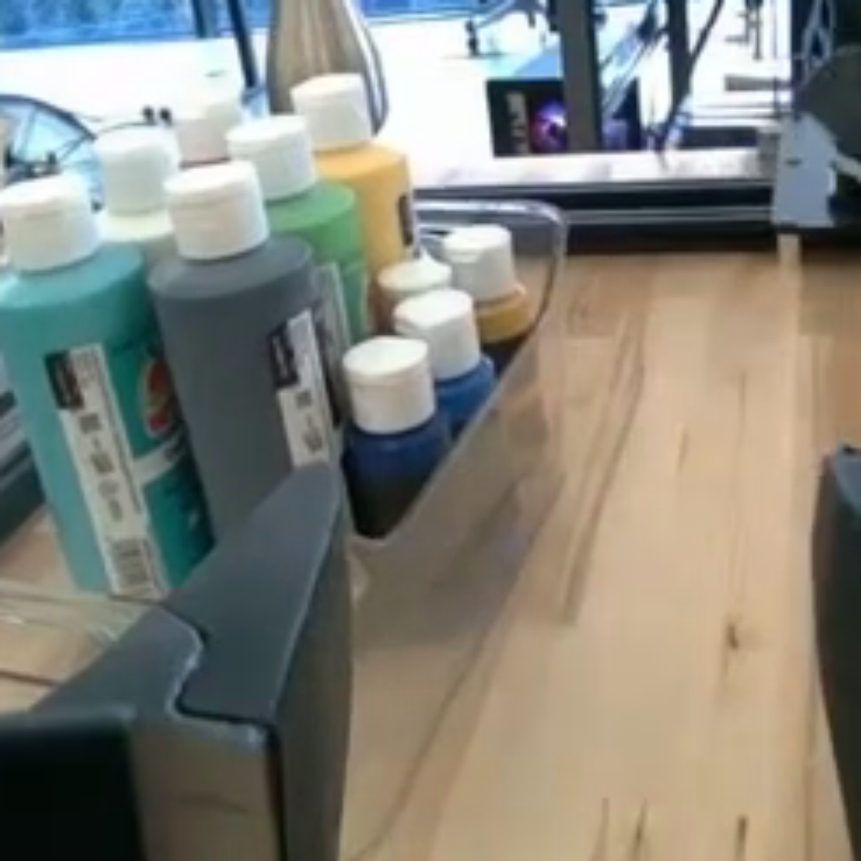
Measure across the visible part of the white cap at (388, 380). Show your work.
True size ≈ 3.0 cm
Edge pixels: (380, 337), (397, 430)
Apparent size = √((397 - 380)² + (430 - 337)²) = 95 px
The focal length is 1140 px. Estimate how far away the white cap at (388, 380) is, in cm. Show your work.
Distance from the camera = focal length × true size / apparent size = 1140 × 3.0 / 95 = 36.0 cm
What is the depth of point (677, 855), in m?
0.297
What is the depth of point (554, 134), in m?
2.420
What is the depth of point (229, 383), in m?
0.338
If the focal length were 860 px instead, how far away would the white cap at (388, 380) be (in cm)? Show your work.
Distance from the camera = focal length × true size / apparent size = 860 × 3.0 / 95 = 27.2 cm
